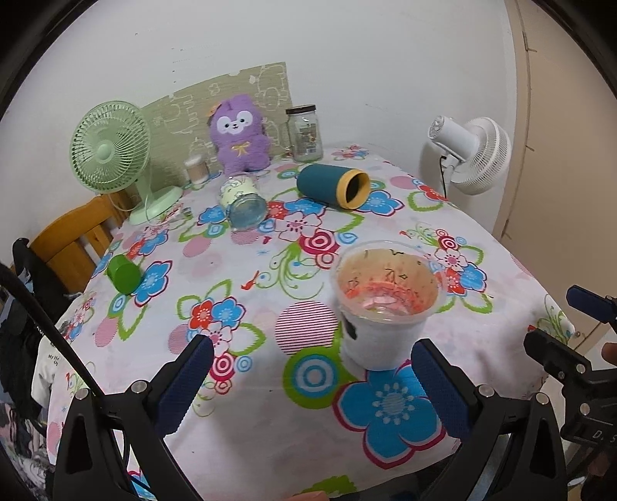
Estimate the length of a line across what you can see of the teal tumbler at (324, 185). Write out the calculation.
True size ≈ 12.0 cm
Endpoints: (296, 181), (370, 192)
Apparent size = √((370 - 296)² + (192 - 181)²) = 75 px
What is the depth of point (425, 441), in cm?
12.0
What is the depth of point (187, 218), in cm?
42.5
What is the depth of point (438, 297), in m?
0.133
